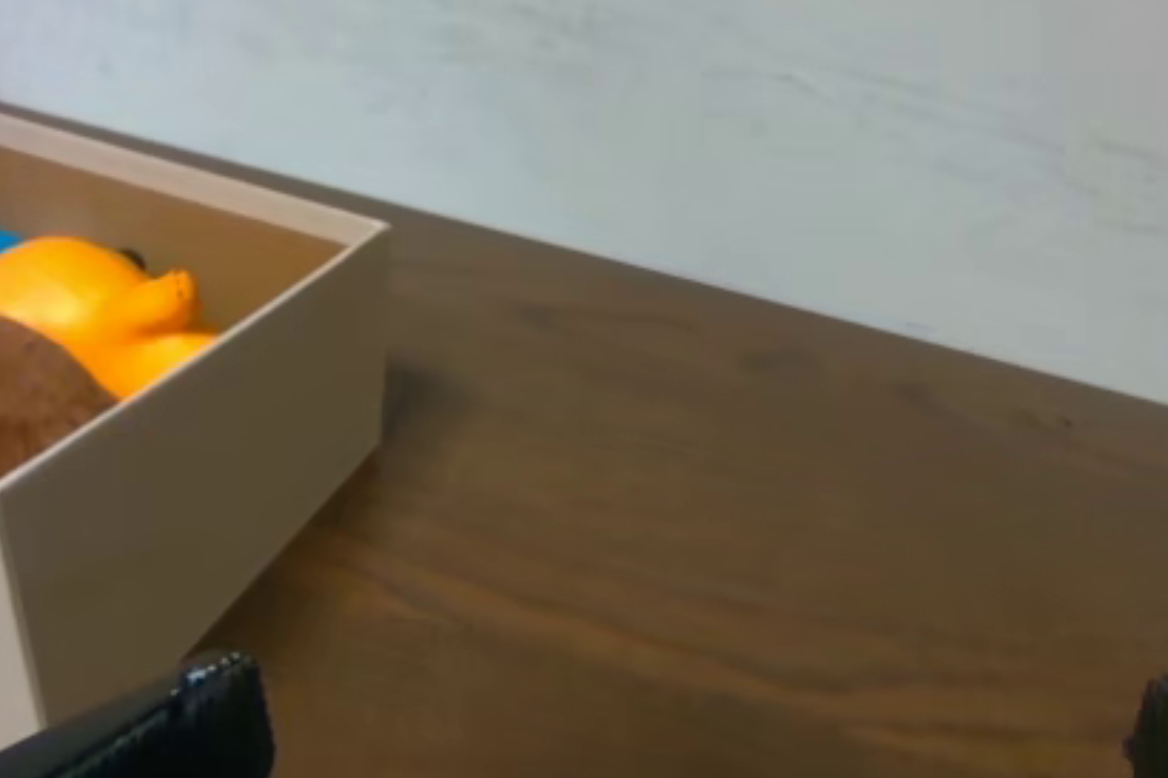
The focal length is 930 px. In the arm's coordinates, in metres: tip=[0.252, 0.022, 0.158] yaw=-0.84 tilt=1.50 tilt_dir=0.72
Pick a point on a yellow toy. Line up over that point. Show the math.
Yellow toy: pixel (58, 283)
Spot straight below the gripper: below the picture
Offset right in the picture ≈ -0.209 m
Offset up in the picture ≈ 0.228 m
Picture right, in the arm's axes = (cos(yaw), sin(yaw)) = (cos(-0.84), sin(-0.84)) = (0.667, -0.745)
Picture up, in the arm's axes = (-sin(yaw), cos(yaw)) = (0.745, 0.667)
Move = offset right × picture right + offset up × picture up = -0.209 × (0.667, -0.745) + 0.228 × (0.745, 0.667) = (0.030, 0.308) m
Goal = tip + move = (0.252, 0.022) + (0.030, 0.308) = (0.282, 0.330) m
Length of the move = √(0.030² + 0.308²) = 0.309 m
Already lined up (within 0.02 m)? 0.309 ≥ 0.02, so no
